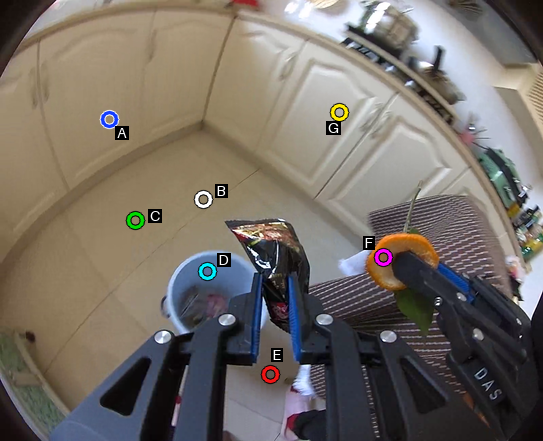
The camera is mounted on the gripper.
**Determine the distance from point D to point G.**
About 763 millimetres.

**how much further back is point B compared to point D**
332 millimetres farther.

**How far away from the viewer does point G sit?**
722 millimetres or so.

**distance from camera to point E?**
It's 611 millimetres away.

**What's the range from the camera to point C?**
Point C sits about 728 millimetres away.

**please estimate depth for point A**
Somewhere near 554 millimetres.

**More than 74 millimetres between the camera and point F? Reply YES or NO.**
YES.

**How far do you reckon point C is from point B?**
roughly 322 millimetres

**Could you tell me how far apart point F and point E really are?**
I'd say 715 millimetres.

